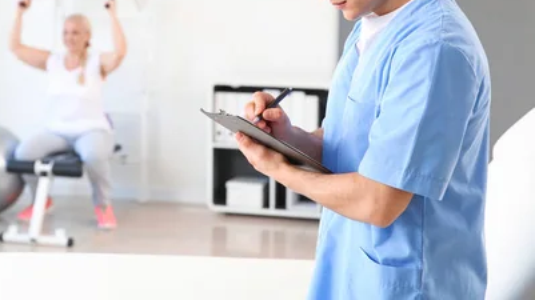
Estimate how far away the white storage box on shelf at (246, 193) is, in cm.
547.3
